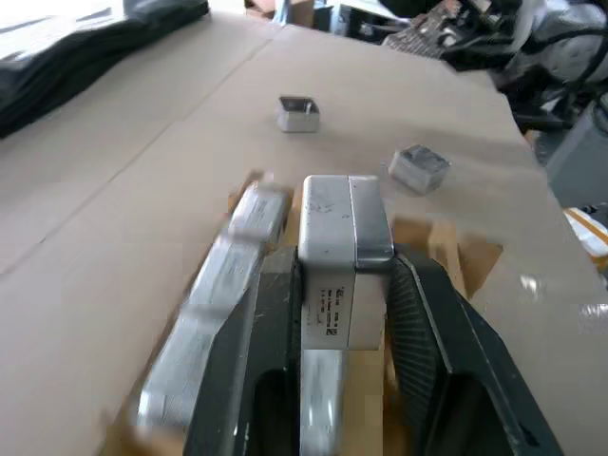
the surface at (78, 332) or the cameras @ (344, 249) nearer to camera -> The cameras @ (344, 249).
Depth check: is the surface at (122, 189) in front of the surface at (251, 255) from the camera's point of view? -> No.
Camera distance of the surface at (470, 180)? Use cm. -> Approximately 36.0 centimetres.
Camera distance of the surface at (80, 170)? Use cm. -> Approximately 27.3 centimetres.
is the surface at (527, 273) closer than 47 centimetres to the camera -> Yes.
